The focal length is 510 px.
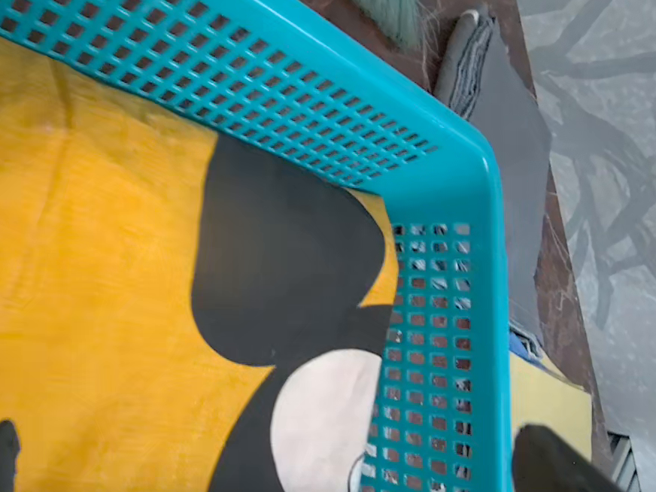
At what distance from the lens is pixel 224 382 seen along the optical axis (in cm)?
26.1

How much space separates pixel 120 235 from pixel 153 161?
0.032m

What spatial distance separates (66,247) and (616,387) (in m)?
0.835

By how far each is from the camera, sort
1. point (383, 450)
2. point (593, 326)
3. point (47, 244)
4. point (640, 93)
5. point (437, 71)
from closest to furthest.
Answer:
point (47, 244) → point (383, 450) → point (437, 71) → point (640, 93) → point (593, 326)

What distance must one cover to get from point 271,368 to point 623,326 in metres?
0.671

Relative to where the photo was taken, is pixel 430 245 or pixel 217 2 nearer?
pixel 217 2

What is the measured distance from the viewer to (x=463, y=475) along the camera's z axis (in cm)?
31.1

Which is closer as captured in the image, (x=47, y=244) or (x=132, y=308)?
(x=47, y=244)

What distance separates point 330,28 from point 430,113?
3.29 inches

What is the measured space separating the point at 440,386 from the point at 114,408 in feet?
0.626

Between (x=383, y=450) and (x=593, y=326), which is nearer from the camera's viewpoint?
(x=383, y=450)

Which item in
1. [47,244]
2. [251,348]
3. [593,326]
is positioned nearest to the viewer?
[47,244]

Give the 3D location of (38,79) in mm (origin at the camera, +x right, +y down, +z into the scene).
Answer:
(-111, -59, 174)

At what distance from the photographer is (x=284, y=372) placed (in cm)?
28.7

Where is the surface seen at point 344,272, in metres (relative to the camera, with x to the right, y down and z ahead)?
(0.007, 0.013, 0.304)

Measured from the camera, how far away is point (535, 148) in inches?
24.64

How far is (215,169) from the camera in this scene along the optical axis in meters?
0.234

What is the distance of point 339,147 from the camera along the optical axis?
29.2cm

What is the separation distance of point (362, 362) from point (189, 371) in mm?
112

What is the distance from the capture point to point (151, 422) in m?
0.231

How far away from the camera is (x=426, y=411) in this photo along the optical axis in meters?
0.323

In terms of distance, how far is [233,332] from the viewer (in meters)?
0.259

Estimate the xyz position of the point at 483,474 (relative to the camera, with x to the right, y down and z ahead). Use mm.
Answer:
(80, 111, 305)
